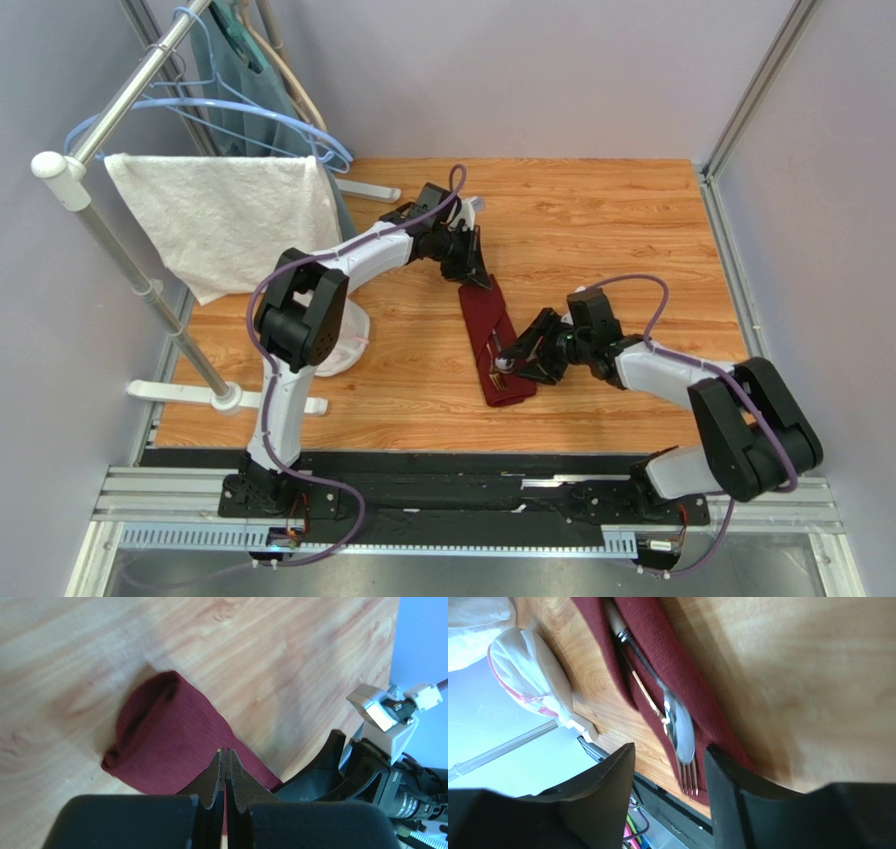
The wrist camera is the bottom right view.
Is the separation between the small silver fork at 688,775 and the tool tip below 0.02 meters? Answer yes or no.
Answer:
No
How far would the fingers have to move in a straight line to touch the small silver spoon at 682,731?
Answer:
1.5 centimeters
